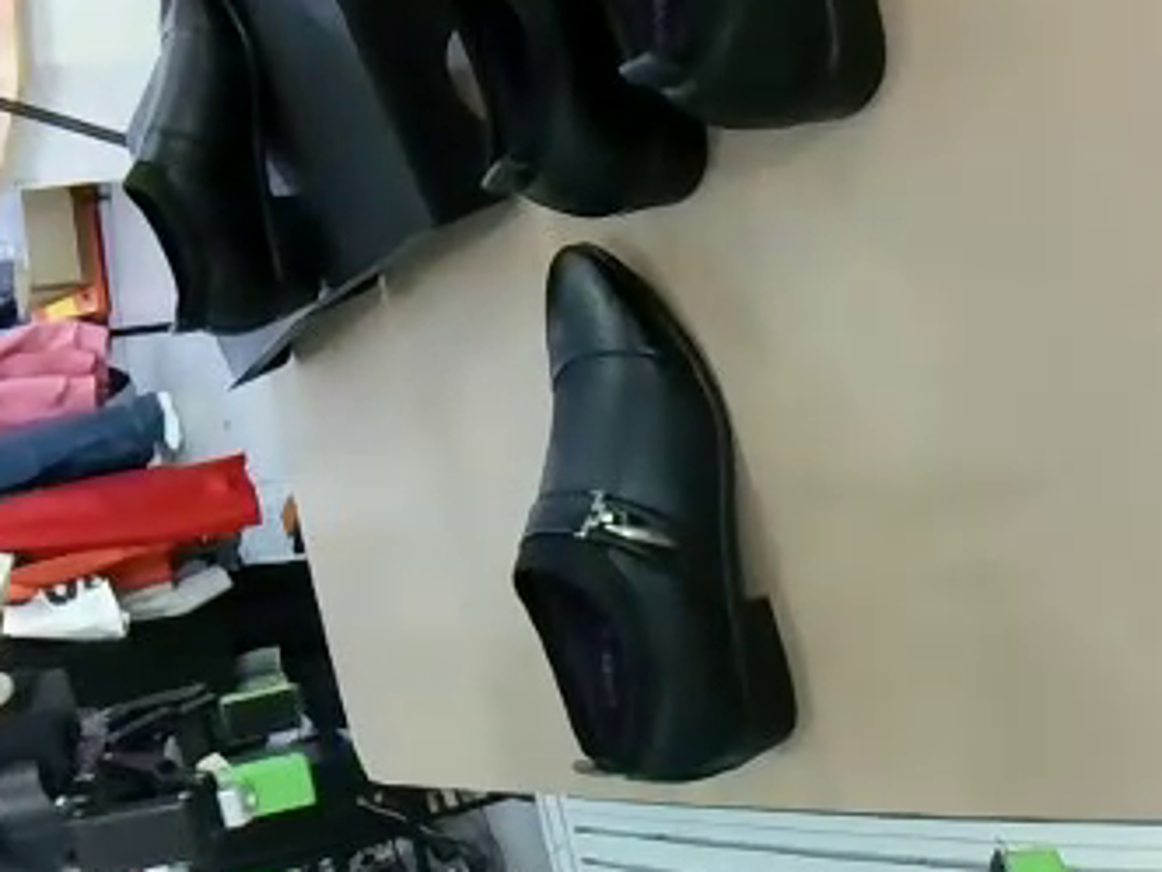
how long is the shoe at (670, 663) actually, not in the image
27.0 cm.
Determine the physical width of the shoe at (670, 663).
10.1 cm.
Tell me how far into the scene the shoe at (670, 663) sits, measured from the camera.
56.4 cm.
